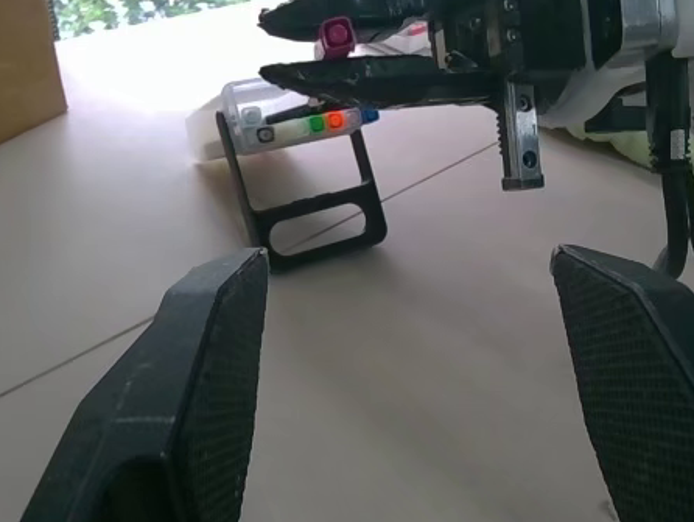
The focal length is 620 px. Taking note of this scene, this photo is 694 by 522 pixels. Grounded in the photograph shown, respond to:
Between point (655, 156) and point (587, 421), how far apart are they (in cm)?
16.6

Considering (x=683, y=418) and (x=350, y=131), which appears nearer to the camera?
(x=683, y=418)

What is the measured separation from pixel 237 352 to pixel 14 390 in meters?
0.223

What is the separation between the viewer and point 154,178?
0.403m

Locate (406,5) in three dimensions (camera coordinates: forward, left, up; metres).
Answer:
(0.216, -0.021, 0.091)

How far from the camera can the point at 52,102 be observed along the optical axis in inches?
18.52

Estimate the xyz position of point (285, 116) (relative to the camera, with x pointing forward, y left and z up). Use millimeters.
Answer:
(344, 34, 81)

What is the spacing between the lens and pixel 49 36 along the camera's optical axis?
445 mm

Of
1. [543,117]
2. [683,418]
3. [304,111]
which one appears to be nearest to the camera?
[683,418]

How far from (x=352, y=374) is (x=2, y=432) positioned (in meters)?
0.140

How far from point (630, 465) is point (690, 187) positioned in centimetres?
19.4

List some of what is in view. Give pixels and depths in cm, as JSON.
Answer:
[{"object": "pen holder", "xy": [305, 167], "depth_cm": 41.0}, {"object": "pink cap", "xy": [332, 31], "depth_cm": 21.6}]

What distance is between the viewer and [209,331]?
0.072m

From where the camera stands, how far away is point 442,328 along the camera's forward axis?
11.72 inches

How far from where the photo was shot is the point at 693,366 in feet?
0.213

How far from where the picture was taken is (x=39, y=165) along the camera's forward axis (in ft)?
1.379

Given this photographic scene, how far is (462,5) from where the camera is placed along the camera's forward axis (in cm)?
21.6

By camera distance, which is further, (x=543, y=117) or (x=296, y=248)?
(x=296, y=248)
